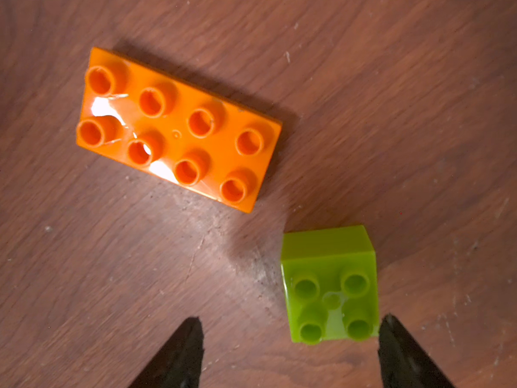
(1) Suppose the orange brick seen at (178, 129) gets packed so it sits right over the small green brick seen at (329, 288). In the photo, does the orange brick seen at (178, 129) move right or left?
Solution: right
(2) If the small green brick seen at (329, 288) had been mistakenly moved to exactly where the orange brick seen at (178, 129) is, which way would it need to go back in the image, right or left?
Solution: right
